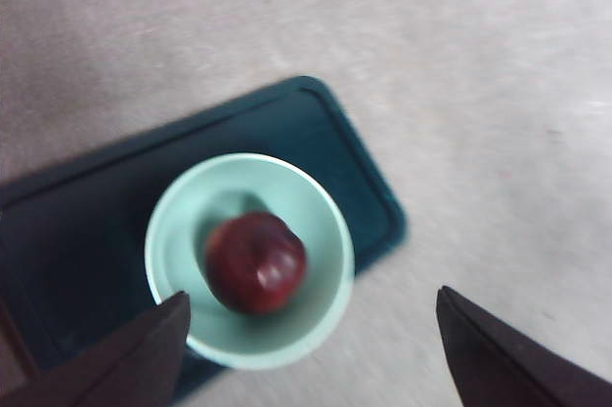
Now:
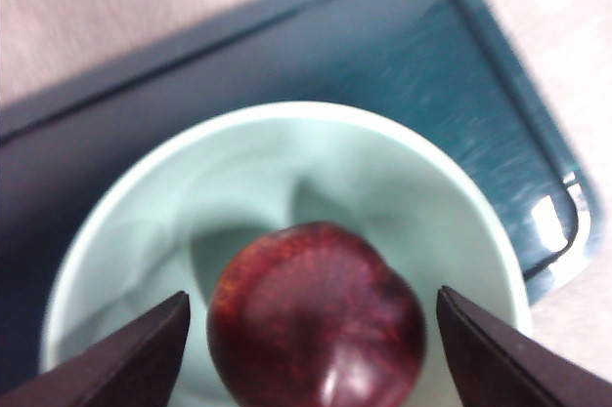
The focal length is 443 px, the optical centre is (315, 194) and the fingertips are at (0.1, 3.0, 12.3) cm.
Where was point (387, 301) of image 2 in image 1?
[290, 240]
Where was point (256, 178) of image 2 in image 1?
[226, 192]
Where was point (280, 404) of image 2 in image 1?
[241, 283]
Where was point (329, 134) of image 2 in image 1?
[261, 169]
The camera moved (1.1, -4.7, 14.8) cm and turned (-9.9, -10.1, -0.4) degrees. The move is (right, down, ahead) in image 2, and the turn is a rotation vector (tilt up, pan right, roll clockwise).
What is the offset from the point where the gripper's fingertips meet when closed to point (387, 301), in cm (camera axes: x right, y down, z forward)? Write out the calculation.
Same point in image 1: (290, 240)
Lens distortion: small
With the camera's turn undone = (290, 240) rotated by (9.9, 10.1, 0.4) degrees = (368, 163)
Shift in y = 163 - 301 = -138 px
Pixels from centre = 163 - 194 = -31 px
Depth = (focal length · move down - pixels from centre · move ahead) / shift = (443 · (-4.7) - (-31) · 14.8) / (-138) = (-2082.1 - (-458.8)) / (-138) = -1623.3 / (-138) = 11.8 cm
Right of the camera = (x - centre x) · depth / focal length = (387 - 315) · 11.8 / 443 = 1.9 cm
Down from the camera = (y - centre y) · depth / focal length = (301 - 194) · 11.8 / 443 = 2.9 cm
Offset = (right, down, depth) - fingertips = (1.9, 2.9, 11.8) - (0.1, 3.0, 12.3) = (1.8, -0.1, -0.5) cm
Between the fingers? yes
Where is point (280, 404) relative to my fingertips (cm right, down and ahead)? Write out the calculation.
Same point in image 1: (241, 283)
Lens distortion: small
With the camera's turn undone = (241, 283) rotated by (9.9, 10.1, 0.4) degrees = (320, 204)
Shift in y = 204 - 404 = -200 px
Pixels from centre = 204 - 194 = 10 px
Depth = (focal length · move down - pixels from centre · move ahead) / shift = (443 · (-4.7) - 10 · 14.8) / (-200) = (-2082.1 - 148) / (-200) = -2230.1 / (-200) = 11.2 cm
Right of the camera = (x - centre x) · depth / focal length = (280 - 315) · 11.2 / 443 = -0.9 cm
Down from the camera = (y - centre y) · depth / focal length = (404 - 194) · 11.2 / 443 = 5.3 cm
Offset = (right, down, depth) - fingertips = (-0.9, 5.3, 11.2) - (0.1, 3.0, 12.3) = (-1.0, 2.3, -1.1) cm
Between the fingers? maybe
